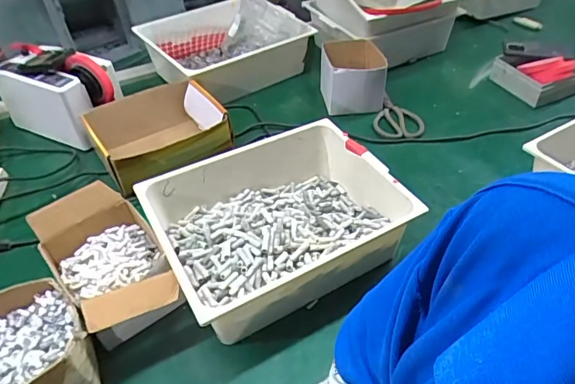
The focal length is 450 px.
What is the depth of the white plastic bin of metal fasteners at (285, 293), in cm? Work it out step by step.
Endpoints: (195, 319), (427, 205)
Physical span ≈ 41.4 cm
Span in the image = √((427 - 195)² + (319 - 205)²) = 258 px
Depth = focal length × physical span / span in the image = 450 × 41.4 / 258 = 72.2 cm
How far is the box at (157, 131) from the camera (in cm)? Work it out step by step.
Endpoints: (101, 161), (222, 105)
Physical span ≈ 27.0 cm
Span in the image = √((222 - 101)² + (161 - 105)²) = 133 px
Depth = focal length × physical span / span in the image = 450 × 27.0 / 133 = 91.4 cm
